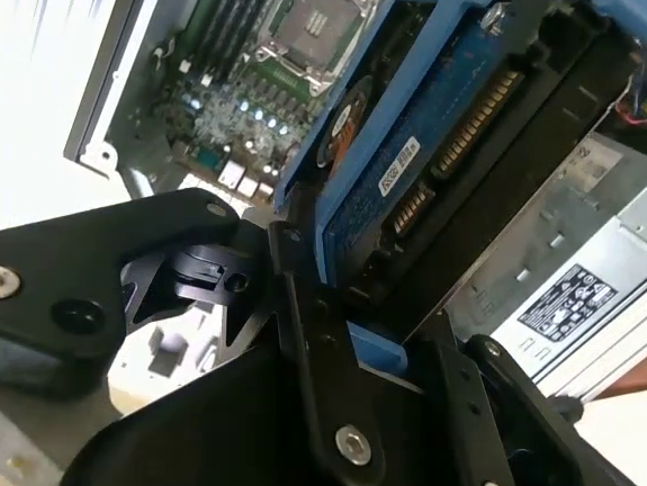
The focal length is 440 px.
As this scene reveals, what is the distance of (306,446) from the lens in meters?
0.062

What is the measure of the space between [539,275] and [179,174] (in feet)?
1.024

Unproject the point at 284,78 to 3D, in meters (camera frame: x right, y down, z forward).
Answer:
(-0.036, -0.150, 0.407)

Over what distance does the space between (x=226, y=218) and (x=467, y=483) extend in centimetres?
7.1

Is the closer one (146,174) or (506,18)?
(506,18)

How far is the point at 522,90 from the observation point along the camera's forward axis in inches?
3.35

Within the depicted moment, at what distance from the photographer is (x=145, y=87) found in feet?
1.170

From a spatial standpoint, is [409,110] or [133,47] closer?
[409,110]

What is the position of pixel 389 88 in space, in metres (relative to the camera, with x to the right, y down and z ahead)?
(0.018, -0.042, 0.122)

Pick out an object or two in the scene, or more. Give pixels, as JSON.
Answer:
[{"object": "disk", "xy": [356, 118]}]

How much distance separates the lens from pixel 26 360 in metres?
0.058

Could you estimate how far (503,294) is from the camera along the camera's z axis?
37.8 cm

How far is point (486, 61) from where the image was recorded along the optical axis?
0.301 feet

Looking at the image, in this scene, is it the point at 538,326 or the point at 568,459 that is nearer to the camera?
the point at 568,459

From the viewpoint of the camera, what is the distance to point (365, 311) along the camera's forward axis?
105 mm

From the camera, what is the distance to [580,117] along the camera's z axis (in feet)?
0.266

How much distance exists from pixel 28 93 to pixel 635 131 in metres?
0.555
